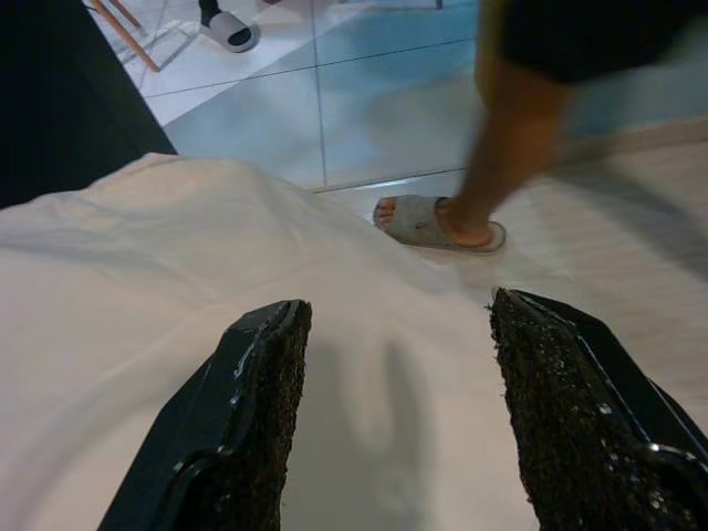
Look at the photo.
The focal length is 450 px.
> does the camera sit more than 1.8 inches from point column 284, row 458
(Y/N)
Y.
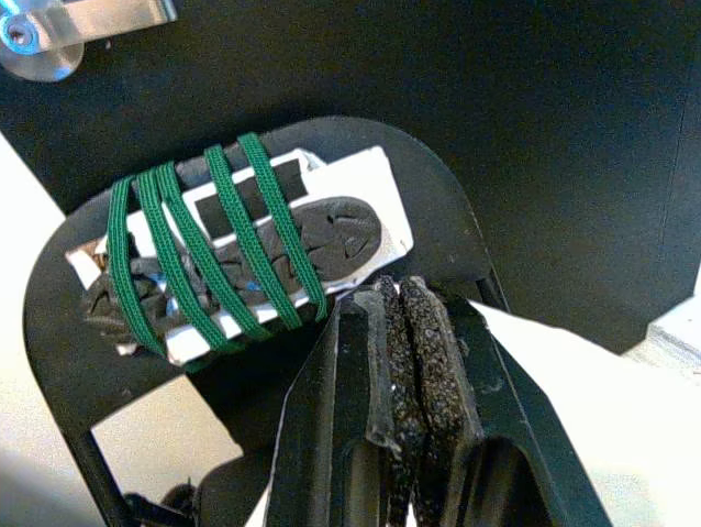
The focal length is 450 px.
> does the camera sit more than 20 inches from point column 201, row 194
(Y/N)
N.
